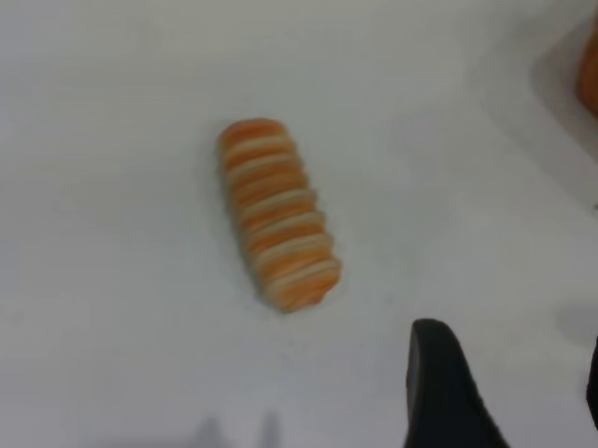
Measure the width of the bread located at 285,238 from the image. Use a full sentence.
The physical width of the bread located at 285,238 comes out to 0.058m.
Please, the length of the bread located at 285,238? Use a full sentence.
Tip to tip, the bread located at 285,238 measures about 0.143m.
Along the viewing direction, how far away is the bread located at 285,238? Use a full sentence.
The depth of the bread located at 285,238 is 0.389m.
